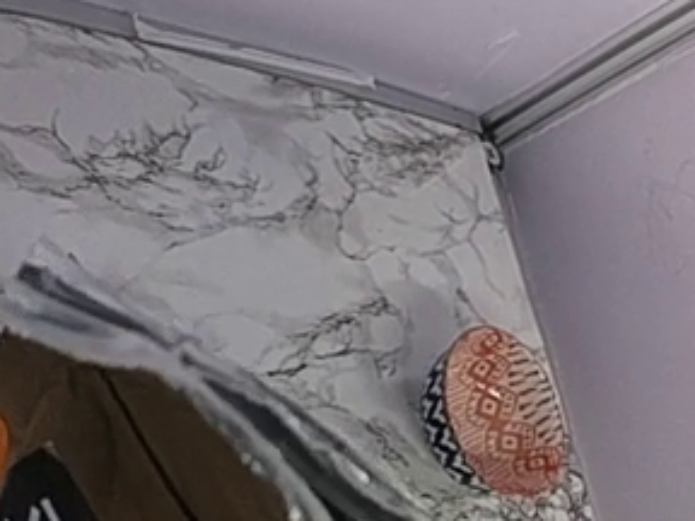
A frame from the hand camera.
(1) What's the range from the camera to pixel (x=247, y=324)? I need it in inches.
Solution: 18.9in
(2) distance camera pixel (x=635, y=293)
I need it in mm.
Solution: 692mm
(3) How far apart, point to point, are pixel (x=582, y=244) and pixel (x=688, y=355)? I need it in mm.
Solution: 148mm
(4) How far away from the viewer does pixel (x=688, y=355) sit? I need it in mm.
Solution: 649mm
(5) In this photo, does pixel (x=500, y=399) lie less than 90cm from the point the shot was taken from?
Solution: Yes
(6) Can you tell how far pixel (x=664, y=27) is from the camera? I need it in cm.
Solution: 66.8cm
